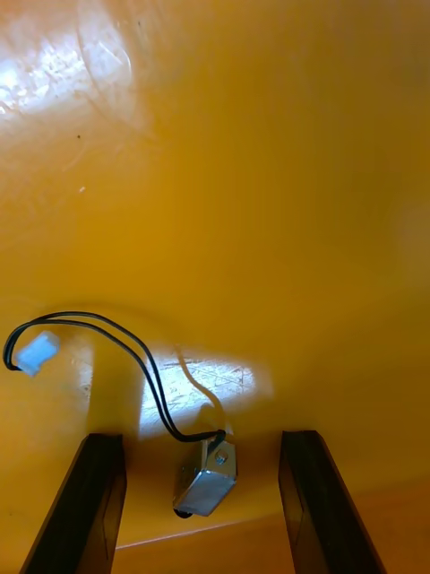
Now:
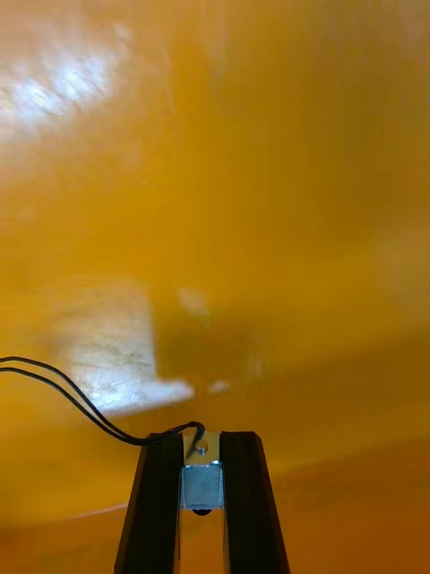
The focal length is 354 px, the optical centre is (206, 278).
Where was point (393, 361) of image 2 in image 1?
[400, 388]
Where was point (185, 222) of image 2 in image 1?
[129, 232]
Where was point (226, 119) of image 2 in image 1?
[165, 99]
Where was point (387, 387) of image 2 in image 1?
[394, 417]
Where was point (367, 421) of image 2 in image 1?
[372, 455]
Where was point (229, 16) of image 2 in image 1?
out of view
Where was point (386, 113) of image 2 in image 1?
[375, 80]
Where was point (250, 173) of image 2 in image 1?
[204, 167]
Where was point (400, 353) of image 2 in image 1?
[409, 379]
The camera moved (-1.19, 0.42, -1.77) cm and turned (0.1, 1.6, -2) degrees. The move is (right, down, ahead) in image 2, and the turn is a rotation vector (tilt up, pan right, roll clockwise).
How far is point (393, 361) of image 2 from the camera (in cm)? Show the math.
Same point in image 1: (400, 388)
Lens distortion: small
Corrected for the turn = (400, 388) rotated by (-0.1, -1.6, 2) degrees = (384, 394)
Shift in y = 394 - 361 = 33 px
Pixels from centre = 394 - 278 = 116 px
Depth = (focal length * move down - pixels from centre * move ahead) / shift = (354 * 0.42 - 116 * (-1.77)) / 33 = (148.68 - (-205.32)) / 33 = 354 / 33 = 10.7 cm
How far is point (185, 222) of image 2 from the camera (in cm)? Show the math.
Same point in image 1: (129, 232)
Lens distortion: small
Corrected for the turn = (129, 232) rotated by (-0.1, -1.6, 2) degrees = (120, 229)
Shift in x = 120 - 185 = -65 px
Pixels from centre = 120 - 206 = -86 px
Depth = (focal length * move right - pixels from centre * move ahead) / shift = (354 * (-1.19) - (-86) * (-1.77)) / (-65) = (-421.26 - 152.22) / (-65) = -573.48 / (-65) = 8.8 cm
